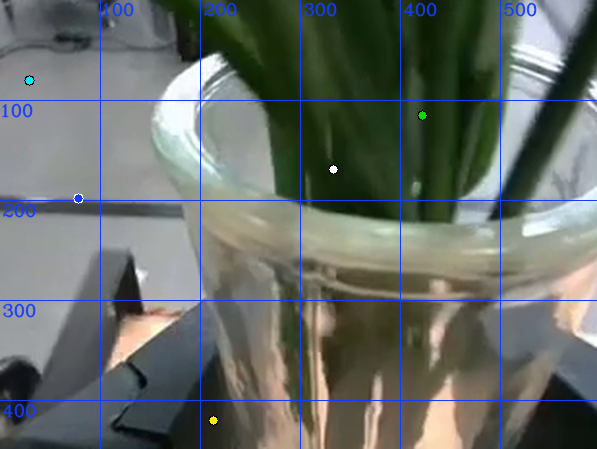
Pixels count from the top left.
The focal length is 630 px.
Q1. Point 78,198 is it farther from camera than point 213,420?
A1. Yes

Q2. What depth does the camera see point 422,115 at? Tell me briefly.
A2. Its depth is about 65 mm.

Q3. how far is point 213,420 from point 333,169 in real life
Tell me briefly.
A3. I get 36 mm.

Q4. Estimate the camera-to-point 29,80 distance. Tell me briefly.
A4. It's roughly 2663 mm from the lens.

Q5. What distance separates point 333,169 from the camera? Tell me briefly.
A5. Close to 68 mm.

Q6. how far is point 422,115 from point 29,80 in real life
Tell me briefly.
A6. About 2907 mm apart.

